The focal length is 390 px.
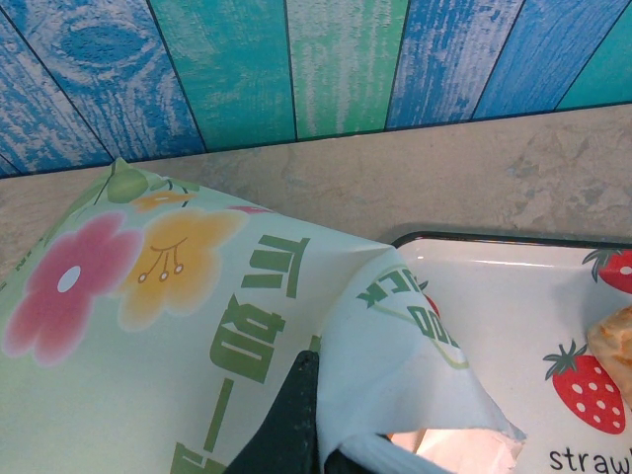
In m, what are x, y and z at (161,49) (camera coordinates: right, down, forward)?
(-0.122, -0.146, 0.298)

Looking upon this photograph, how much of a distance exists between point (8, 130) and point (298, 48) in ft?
0.890

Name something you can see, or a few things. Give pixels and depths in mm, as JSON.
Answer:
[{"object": "tray", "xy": [513, 296], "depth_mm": 311}]

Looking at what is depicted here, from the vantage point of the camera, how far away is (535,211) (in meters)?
0.348

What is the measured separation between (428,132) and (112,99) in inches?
11.62

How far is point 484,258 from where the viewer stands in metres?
0.320

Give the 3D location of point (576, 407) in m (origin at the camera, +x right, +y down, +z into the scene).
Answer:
(0.187, 0.123, 0.276)

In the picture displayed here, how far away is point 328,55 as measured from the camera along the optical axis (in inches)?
12.76

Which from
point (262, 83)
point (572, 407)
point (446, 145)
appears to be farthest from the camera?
point (446, 145)

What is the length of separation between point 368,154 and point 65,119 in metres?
0.279

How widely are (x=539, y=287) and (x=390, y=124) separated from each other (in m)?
0.211

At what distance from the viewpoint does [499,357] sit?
0.957 ft

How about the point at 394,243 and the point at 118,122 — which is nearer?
the point at 394,243

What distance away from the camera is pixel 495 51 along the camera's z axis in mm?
342

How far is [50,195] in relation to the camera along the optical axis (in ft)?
1.183

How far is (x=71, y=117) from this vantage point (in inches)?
13.37

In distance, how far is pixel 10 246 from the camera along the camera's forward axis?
1.110 feet

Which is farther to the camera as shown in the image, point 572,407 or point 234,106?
point 234,106
